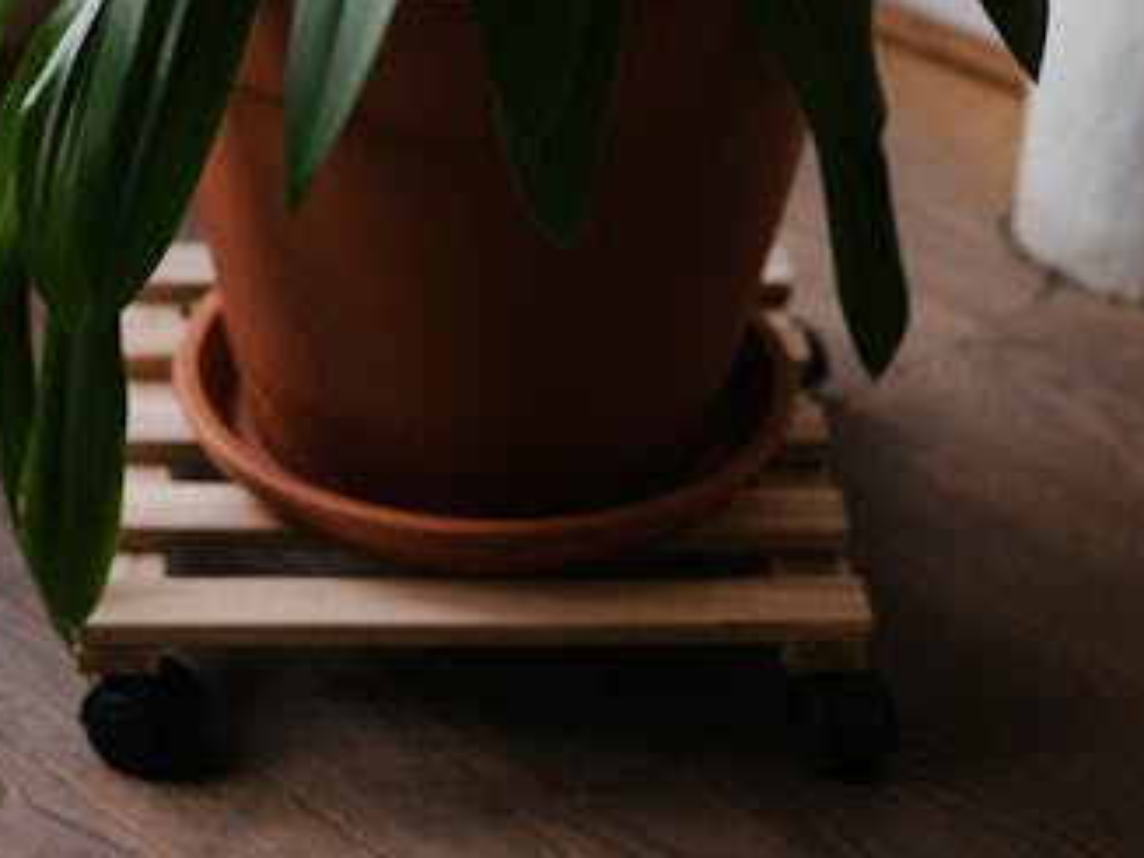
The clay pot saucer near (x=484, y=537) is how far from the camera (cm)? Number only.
184.3

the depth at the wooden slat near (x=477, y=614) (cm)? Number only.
183.5

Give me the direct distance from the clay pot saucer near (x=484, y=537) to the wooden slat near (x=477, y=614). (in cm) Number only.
2.9

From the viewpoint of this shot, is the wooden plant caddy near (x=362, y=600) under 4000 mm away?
Yes.

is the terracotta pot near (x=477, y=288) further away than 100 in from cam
No.

